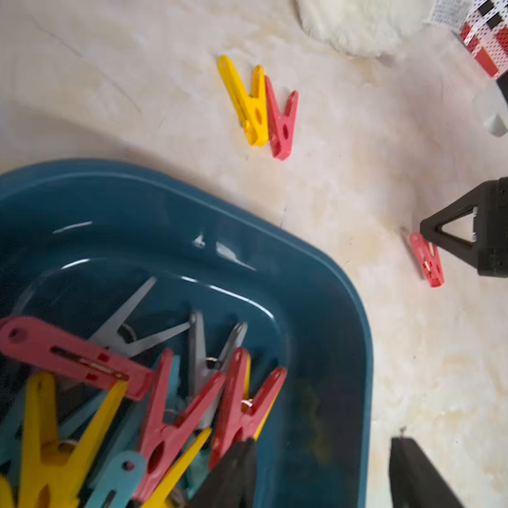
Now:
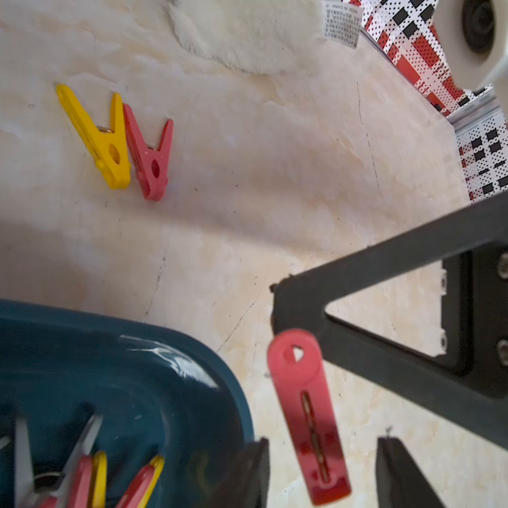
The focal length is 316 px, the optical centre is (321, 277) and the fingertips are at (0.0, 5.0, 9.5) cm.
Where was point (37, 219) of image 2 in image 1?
[203, 164]
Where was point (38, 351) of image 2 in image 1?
[216, 260]
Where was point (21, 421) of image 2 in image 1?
[199, 314]
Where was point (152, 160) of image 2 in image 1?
[283, 124]
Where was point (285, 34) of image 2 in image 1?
[396, 18]
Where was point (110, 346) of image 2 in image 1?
[271, 259]
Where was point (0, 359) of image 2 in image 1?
[186, 265]
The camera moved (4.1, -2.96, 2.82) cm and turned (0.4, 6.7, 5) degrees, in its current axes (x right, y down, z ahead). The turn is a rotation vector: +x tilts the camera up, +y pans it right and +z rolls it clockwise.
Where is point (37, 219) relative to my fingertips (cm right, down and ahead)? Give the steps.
Match in image 1: (203, 164)
Lens distortion: small
Without the rotation = (203, 164) rotated by (-0.4, -6.7, -5) degrees = (149, 173)
Disparity in x = 149 - 37 = 112 px
Pixels from centre = 149 - 321 = -172 px
Depth = (focal length * move right - pixels from centre * move ahead) / disparity = (316 * 4.1 - (-172) * 2.82) / 112 = (1295.6 - (-485.04)) / 112 = 1780.64 / 112 = 15.9 cm
Right of the camera ~ -14.4 cm
Down from the camera ~ -2.7 cm
From the fingertips = (right, down, depth) - fingertips = (-14.4, -2.7, 15.9) - (0.0, 5.0, 9.5) = (-14.4, -7.7, 6.4) cm
Between the fingers? no
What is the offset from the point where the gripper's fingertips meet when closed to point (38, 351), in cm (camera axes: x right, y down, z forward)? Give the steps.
Match in image 1: (216, 260)
Lens distortion: small
Without the rotation = (216, 260) rotated by (-0.4, -6.7, -5) degrees = (172, 273)
Disparity in x = 172 - 38 = 134 px
Pixels from centre = 172 - 321 = -149 px
Depth = (focal length * move right - pixels from centre * move ahead) / disparity = (316 * 4.1 - (-149) * 2.82) / 134 = (1295.6 - (-420.18)) / 134 = 1715.78 / 134 = 12.8 cm
Right of the camera ~ -11.5 cm
Down from the camera ~ 2.8 cm
From the fingertips = (right, down, depth) - fingertips = (-11.5, 2.8, 12.8) - (0.0, 5.0, 9.5) = (-11.5, -2.2, 3.3) cm
Between the fingers? no
